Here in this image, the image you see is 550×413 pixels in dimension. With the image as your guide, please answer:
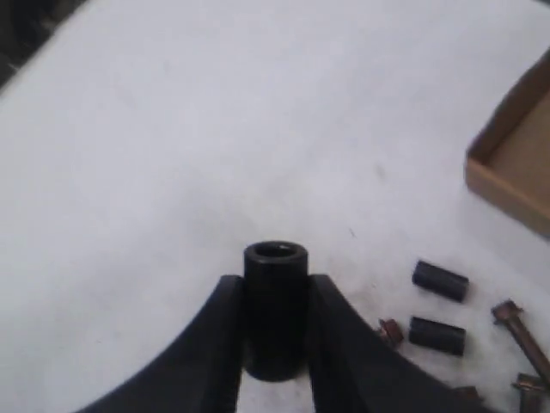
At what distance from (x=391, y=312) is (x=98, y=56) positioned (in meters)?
0.517

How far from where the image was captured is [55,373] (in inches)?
16.06

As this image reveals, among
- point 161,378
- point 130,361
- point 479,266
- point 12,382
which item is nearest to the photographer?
point 161,378

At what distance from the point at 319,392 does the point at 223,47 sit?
46.4cm

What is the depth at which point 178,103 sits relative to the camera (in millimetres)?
496

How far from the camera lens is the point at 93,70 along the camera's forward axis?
23.14 inches

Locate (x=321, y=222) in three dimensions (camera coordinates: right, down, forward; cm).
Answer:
(4.0, 3.0, 36.6)

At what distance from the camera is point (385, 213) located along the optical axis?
347 millimetres

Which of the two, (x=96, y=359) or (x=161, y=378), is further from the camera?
(x=96, y=359)

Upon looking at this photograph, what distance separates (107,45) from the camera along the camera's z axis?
1.962ft

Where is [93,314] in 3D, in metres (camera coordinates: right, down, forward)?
(-0.179, 0.125, 0.420)

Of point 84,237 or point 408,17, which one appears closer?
point 408,17

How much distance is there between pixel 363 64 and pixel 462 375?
0.923 ft

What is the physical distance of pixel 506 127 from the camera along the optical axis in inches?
12.57

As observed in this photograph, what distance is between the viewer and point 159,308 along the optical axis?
1.291ft

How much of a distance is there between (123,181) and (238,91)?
0.165 meters

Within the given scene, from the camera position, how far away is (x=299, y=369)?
0.375ft

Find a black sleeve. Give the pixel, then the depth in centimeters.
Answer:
(275,311), 10.9 centimeters
